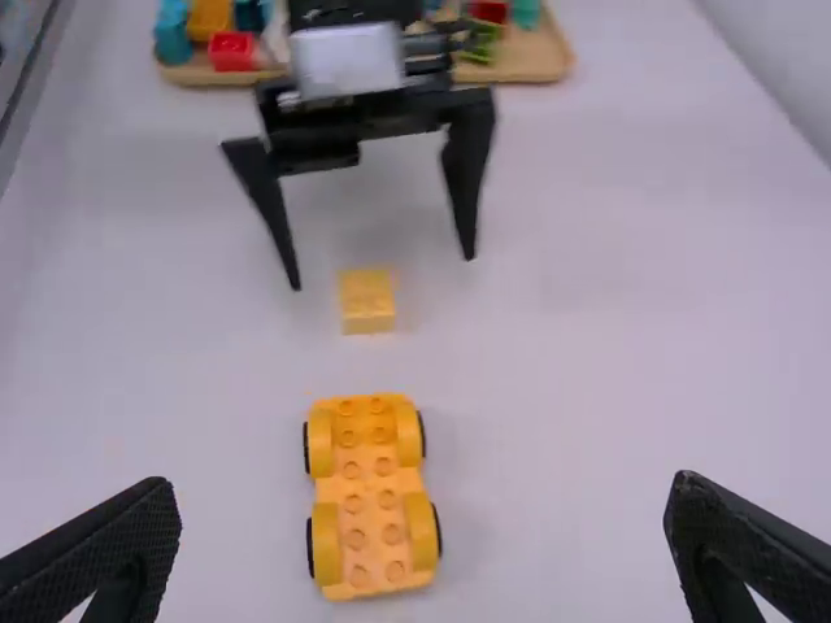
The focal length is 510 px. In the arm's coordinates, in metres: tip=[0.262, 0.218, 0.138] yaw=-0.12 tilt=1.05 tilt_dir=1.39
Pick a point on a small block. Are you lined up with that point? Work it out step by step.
Small block: at (366, 303)
Going straight down, the gripper lands at: (384, 592)
Error right in the picture ≈ -0.016 m
Error up in the picture ≈ 0.152 m
Picture right, in the arm's axes = (cos(yaw), sin(yaw)) = (cos(-0.12), sin(-0.12)) = (0.993, -0.120)
Picture up, in the arm's axes = (-sin(yaw), cos(yaw)) = (0.120, 0.993)
Move = error right * picture right + error up * picture up = -0.016 * (0.993, -0.120) + 0.152 * (0.120, 0.993) = (0.002, 0.153) m
Goal = tip + move = (0.262, 0.218) + (0.002, 0.153) = (0.264, 0.371) m
Distance to move = sqrt(0.002^2 + 0.153^2) = 0.153 m
Lined up (within 0.02 m)? 0.153 >= 0.02, so no
